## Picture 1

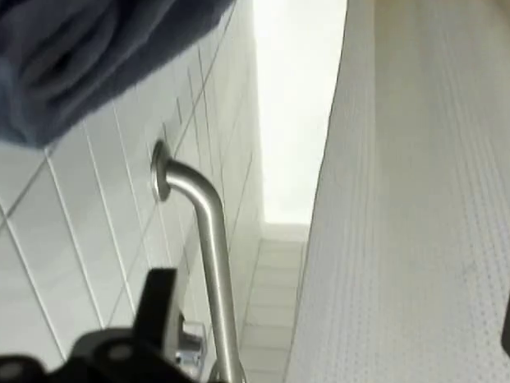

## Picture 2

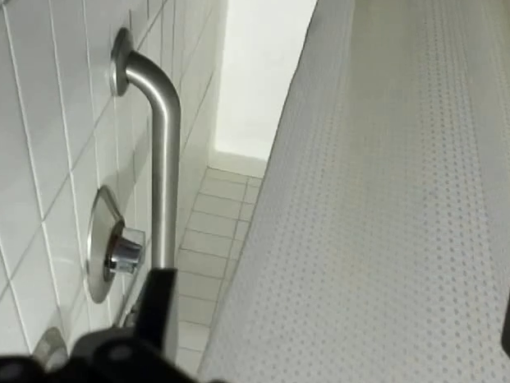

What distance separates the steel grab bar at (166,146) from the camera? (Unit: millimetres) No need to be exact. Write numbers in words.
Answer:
eight hundred four millimetres
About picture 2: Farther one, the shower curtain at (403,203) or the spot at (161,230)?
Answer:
the spot at (161,230)
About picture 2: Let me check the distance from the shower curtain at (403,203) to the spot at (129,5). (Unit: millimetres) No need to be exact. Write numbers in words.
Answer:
four hundred eighteen millimetres
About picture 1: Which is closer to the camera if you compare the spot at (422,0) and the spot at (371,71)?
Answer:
the spot at (371,71)
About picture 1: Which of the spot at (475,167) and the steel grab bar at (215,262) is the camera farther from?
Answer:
the steel grab bar at (215,262)
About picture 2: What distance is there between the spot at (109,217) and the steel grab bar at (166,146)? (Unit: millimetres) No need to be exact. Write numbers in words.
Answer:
one hundred twenty-one millimetres
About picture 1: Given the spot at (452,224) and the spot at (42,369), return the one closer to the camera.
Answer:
the spot at (42,369)
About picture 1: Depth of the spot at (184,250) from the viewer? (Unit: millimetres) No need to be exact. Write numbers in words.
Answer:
nine hundred thirty-four millimetres
